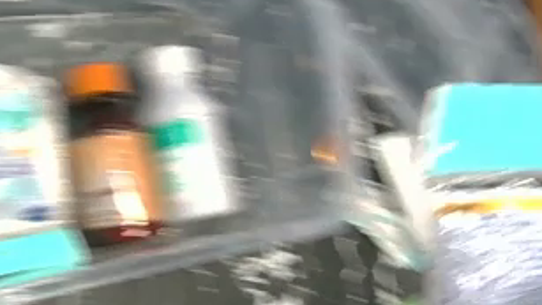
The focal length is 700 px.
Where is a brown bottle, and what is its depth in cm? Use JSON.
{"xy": [113, 171], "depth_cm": 36.5}
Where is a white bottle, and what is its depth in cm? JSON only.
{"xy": [184, 126], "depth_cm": 38.6}
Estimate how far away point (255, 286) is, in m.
0.452
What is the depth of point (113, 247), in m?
0.374
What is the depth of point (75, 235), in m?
0.375
